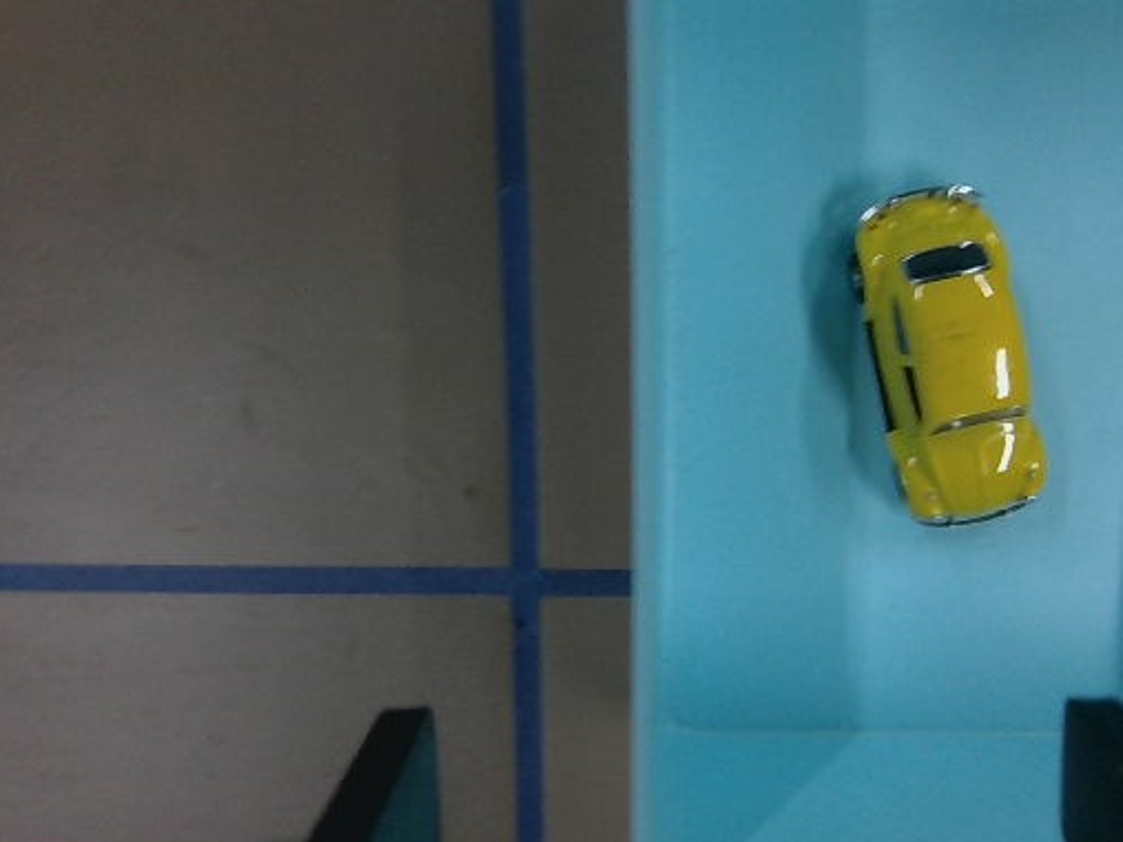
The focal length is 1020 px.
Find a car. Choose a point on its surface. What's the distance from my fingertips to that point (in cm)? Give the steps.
Where the fingertips would meet: pixel (745, 732), depth ≈ 16.0 cm
Car: pixel (931, 267), depth ≈ 31.1 cm
Forward = object depth - fingertip depth = 31.1 - 16.0 = 15.1 cm
Right of the fingertips ≈ 6.7 cm
Down from the fingertips ≈ -8.5 cm
Distance = √(forward² + right² + down²) = √(15.1² + 6.7² + (-8.5)²) = 18.6 cm
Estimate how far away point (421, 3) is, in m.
0.332
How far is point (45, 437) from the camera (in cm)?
35.2
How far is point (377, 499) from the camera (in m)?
0.355
